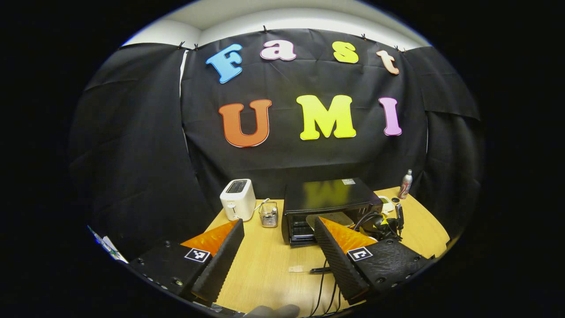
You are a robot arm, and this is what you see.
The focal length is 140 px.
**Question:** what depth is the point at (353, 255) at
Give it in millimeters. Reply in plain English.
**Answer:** Looking through the camera, the point at (353, 255) is about 62 mm away.

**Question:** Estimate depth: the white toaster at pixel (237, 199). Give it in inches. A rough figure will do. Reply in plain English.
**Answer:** Looking through the camera, the white toaster at pixel (237, 199) is about 21 in away.

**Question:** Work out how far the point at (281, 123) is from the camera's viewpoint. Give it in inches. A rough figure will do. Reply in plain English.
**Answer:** From where the picture was taken, the point at (281, 123) is about 29 in away.

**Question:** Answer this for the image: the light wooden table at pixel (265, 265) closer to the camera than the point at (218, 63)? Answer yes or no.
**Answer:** Yes

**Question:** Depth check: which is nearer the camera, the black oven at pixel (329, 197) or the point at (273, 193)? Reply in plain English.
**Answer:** When the black oven at pixel (329, 197) and the point at (273, 193) are compared by distance to the camera, the closer is the black oven at pixel (329, 197).

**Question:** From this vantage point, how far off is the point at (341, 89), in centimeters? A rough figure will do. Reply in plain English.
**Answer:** From where the picture was taken, the point at (341, 89) is about 66 cm away.

